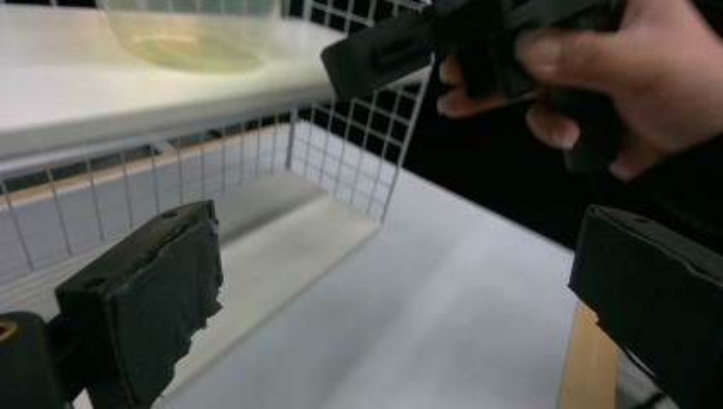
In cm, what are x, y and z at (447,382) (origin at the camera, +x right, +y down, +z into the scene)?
(7.0, 14.5, 30.1)

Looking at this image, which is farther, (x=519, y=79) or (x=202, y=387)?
(x=202, y=387)

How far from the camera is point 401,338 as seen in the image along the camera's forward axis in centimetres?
32.6

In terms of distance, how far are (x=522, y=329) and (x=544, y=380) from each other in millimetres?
54

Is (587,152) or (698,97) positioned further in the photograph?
(587,152)

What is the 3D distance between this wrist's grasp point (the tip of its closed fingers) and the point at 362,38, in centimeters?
8.2

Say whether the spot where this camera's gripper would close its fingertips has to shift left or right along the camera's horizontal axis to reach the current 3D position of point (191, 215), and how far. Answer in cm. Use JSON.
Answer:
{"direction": "left", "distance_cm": 4.5}

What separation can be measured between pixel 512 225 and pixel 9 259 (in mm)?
550

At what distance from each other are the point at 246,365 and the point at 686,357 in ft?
0.889

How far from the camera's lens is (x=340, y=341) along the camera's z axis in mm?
310

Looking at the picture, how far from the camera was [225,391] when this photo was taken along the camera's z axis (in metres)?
0.256

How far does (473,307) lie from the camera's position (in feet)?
1.237

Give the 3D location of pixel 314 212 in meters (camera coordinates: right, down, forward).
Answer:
(-0.054, 0.008, 0.428)

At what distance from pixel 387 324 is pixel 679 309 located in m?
0.288

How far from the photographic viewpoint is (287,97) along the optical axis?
206 mm

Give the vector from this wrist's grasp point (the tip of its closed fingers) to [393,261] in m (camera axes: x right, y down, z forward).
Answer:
(0.025, 0.055, 0.295)

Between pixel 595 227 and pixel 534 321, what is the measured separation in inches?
13.48

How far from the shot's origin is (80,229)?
13.51 inches

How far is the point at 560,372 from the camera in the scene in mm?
333

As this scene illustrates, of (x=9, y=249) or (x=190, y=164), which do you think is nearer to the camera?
(x=9, y=249)

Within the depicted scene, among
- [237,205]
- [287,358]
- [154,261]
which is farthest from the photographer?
[237,205]

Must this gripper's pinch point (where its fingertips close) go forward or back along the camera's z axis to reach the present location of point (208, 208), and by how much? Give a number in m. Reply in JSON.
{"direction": "back", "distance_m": 0.030}

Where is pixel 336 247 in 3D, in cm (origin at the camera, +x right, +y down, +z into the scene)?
(-2.6, 4.5, 38.6)

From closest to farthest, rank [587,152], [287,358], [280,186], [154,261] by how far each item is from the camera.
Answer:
[154,261]
[587,152]
[287,358]
[280,186]

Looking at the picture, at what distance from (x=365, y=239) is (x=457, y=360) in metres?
0.161

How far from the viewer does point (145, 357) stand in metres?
0.063

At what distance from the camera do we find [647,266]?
70mm
